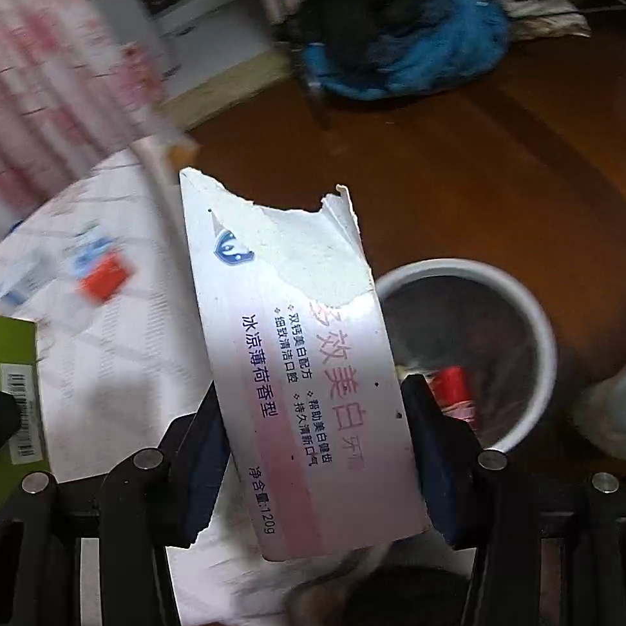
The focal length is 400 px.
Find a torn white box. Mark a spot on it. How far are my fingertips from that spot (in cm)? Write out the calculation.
Where the fingertips would meet: at (322, 391), depth ≈ 12.9 cm
Torn white box: at (303, 379), depth ≈ 10.0 cm
Ahead = object depth - fingertip depth = 10.0 - 12.9 = -2.9 cm
Right of the fingertips ≈ -0.5 cm
Down from the fingertips ≈ -1.2 cm
Total distance = sqrt(ahead^2 + right^2 + down^2) = sqrt((-2.9)^2 + (-0.5)^2 + (-1.2)^2) = 3.2 cm
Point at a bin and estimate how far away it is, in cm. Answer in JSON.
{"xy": [535, 321], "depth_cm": 39.2}
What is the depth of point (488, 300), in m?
0.465
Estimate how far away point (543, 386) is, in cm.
35.9
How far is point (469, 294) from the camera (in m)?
0.483
